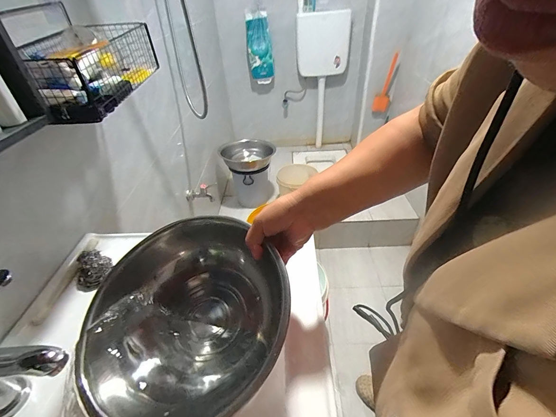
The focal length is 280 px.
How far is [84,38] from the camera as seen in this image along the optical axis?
549 mm

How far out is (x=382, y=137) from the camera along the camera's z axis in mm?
389

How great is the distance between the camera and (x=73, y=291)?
488 mm

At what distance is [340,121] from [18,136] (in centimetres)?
222.0

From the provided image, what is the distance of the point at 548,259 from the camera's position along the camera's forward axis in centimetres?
12.6

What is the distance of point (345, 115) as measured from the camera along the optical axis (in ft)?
7.509

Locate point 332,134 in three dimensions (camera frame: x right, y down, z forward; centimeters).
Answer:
(45.5, -62.2, 236.4)

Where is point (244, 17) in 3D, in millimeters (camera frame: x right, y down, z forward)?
(-226, -1295, 1909)

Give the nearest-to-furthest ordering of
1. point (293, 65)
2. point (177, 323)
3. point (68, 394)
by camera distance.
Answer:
point (68, 394) < point (177, 323) < point (293, 65)

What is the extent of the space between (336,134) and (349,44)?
0.664m

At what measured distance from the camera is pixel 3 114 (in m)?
0.353

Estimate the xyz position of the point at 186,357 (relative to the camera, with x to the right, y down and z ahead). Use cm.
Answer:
(-11.9, 19.3, 36.7)

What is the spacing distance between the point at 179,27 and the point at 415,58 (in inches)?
55.64

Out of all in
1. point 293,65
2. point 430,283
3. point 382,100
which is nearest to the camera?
point 430,283

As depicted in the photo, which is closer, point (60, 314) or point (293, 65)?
point (60, 314)

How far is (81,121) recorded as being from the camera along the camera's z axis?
414mm

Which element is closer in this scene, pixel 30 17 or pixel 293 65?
pixel 30 17

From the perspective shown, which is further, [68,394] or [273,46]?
[273,46]

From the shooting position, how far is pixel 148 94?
100.7 cm

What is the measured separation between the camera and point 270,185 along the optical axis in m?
1.971

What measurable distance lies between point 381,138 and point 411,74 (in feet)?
5.658

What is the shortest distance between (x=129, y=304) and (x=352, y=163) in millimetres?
378

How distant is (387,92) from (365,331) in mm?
1570
